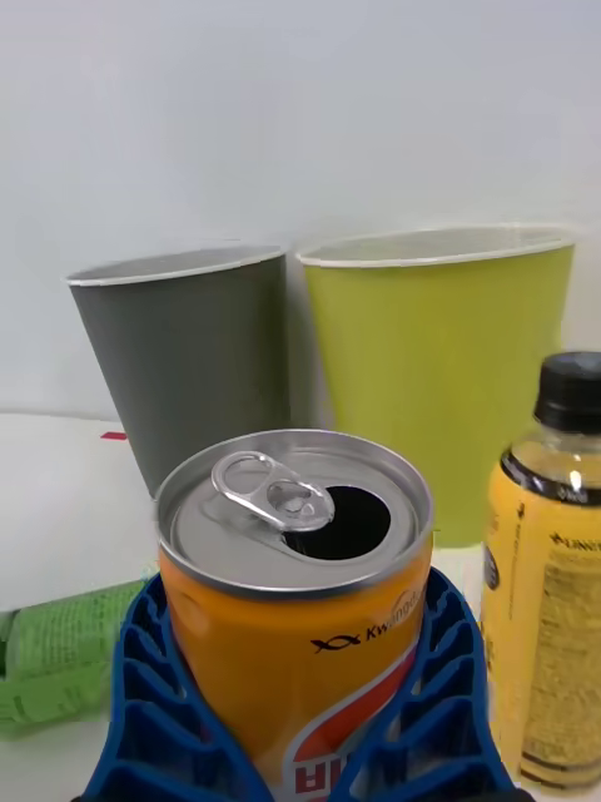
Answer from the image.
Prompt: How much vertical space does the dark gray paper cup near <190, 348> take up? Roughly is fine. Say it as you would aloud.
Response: twenty-three centimetres

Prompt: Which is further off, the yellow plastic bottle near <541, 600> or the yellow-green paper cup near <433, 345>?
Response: the yellow-green paper cup

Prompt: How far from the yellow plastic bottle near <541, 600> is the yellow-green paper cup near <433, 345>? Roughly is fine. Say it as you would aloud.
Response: seventeen centimetres

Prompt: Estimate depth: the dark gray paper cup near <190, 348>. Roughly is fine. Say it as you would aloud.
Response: thirty-nine centimetres

